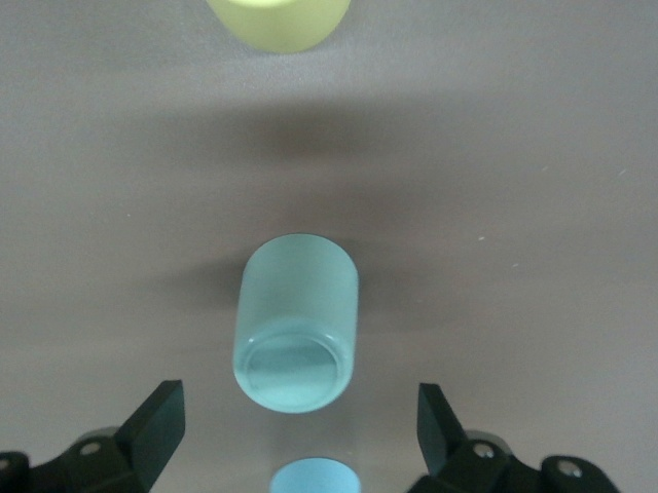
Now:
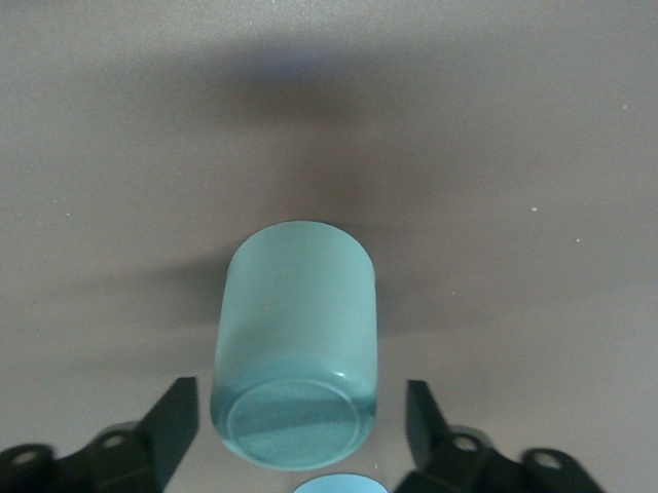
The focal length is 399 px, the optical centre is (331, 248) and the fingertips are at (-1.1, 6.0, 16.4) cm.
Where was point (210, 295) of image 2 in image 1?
[230, 286]
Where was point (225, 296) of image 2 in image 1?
[242, 285]
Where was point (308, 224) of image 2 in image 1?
[309, 236]
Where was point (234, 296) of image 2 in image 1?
[252, 283]
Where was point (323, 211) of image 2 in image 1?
[321, 227]
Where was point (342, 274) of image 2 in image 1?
[333, 272]
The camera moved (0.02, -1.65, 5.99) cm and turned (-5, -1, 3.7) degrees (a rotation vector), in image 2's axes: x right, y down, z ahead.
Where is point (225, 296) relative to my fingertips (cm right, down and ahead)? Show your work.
Match in image 1: (242, 285)
Lens distortion: small
Corrected for the turn = (242, 285) rotated by (5, 1, -3.7) degrees = (251, 255)
Disparity in y = 255 − 296 = -41 px
Pixels from centre = 255 − 248 = 7 px
Depth = (focal length × move down − pixels from centre × move ahead) ÷ disparity = (399 × (-1.65) − 7 × 5.99) ÷ (-41) = (-658.35 − 41.93) ÷ (-41) = -700.28 ÷ (-41) = 17.1 cm
Right of the camera = (x − centre x) × depth ÷ focal length = (225 − 331) × 17.1 ÷ 399 = -4.5 cm
Down from the camera = (y − centre y) × depth ÷ focal length = (296 − 248) × 17.1 ÷ 399 = 2.1 cm
Offset = (right, down, depth) − fingertips = (-4.5, 2.1, 17.1) − (-1.1, 6.0, 16.4) = (-3.4, -3.9, 0.7) cm
Between the fingers? no
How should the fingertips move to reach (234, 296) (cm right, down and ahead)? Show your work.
Match in image 1: (252, 283)
Lens distortion: small
Corrected for the turn = (252, 283) rotated by (5, 1, -3.7) degrees = (261, 253)
Disparity in y = 253 − 296 = -43 px
Pixels from centre = 253 − 248 = 5 px
Depth = (focal length × move down − pixels from centre × move ahead) ÷ disparity = (399 × (-1.65) − 5 × 5.99) ÷ (-43) = (-658.35 − 29.95) ÷ (-43) = -688.3 ÷ (-43) = 16.0 cm
Right of the camera = (x − centre x) × depth ÷ focal length = (234 − 331) × 16.0 ÷ 399 = -3.9 cm
Down from the camera = (y − centre y) × depth ÷ focal length = (296 − 248) × 16.0 ÷ 399 = 1.9 cm
Offset = (right, down, depth) − fingertips = (-3.9, 1.9, 16.0) − (-1.1, 6.0, 16.4) = (-2.8, -4.1, -0.4) cm
Between the fingers? no
